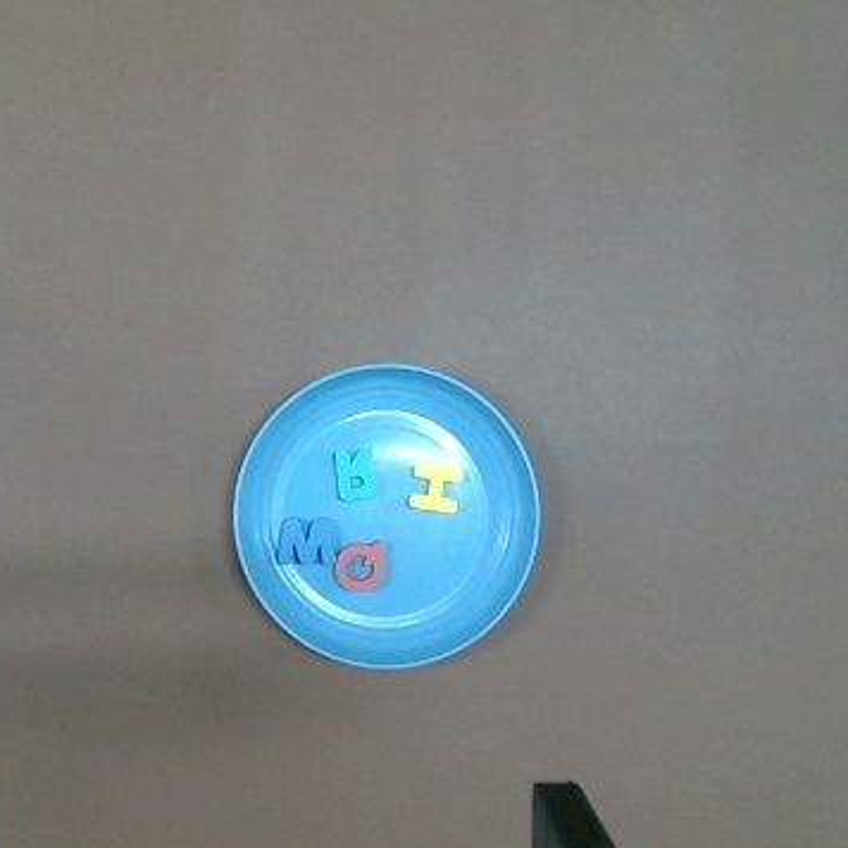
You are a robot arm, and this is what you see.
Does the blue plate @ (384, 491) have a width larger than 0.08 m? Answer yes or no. Yes.
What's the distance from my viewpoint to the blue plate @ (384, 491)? The blue plate @ (384, 491) sits 24.2 in from the camera.
